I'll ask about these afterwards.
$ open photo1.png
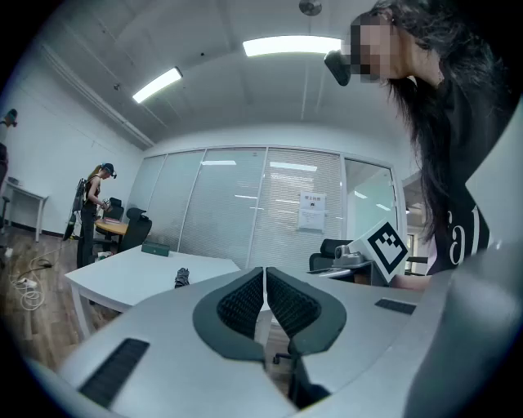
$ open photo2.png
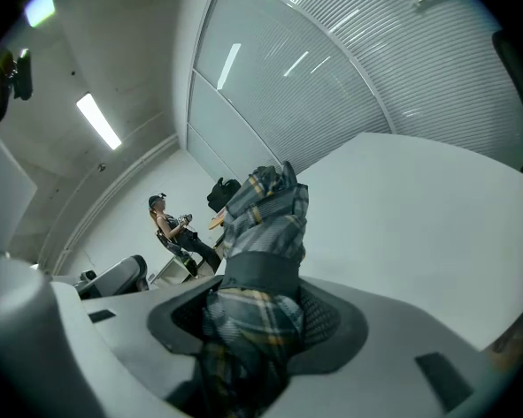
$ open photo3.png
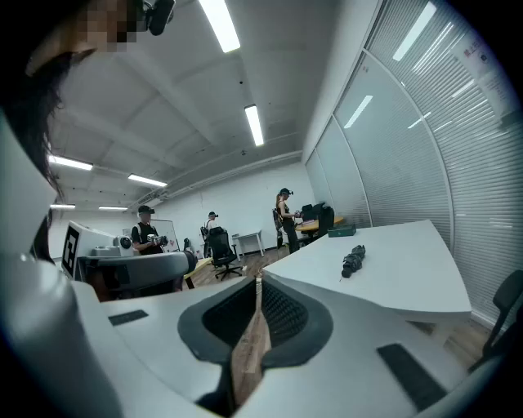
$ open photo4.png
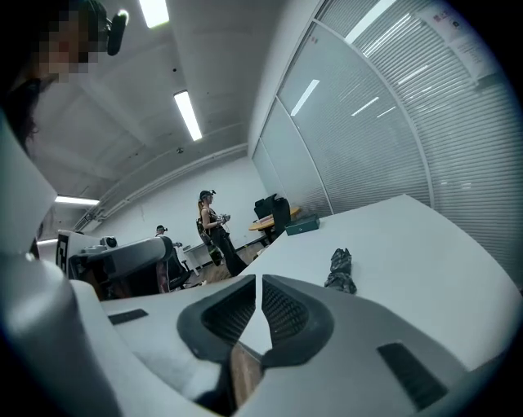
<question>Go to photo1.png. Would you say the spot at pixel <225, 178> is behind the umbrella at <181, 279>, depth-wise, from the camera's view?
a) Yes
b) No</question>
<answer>a) Yes</answer>
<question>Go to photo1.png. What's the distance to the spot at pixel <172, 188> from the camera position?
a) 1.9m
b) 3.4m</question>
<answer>a) 1.9m</answer>
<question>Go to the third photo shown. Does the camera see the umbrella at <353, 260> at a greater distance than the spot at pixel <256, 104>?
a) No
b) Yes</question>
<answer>a) No</answer>
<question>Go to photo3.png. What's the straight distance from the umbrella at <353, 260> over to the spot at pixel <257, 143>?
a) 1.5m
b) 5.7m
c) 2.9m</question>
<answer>c) 2.9m</answer>
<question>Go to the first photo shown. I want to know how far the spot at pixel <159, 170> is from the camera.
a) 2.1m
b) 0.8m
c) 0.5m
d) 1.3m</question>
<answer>a) 2.1m</answer>
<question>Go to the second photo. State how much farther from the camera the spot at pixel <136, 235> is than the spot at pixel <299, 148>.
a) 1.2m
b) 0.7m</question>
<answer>a) 1.2m</answer>
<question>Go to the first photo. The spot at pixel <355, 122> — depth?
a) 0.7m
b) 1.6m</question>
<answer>b) 1.6m</answer>
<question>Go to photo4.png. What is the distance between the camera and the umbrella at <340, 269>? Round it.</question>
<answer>0.3m</answer>
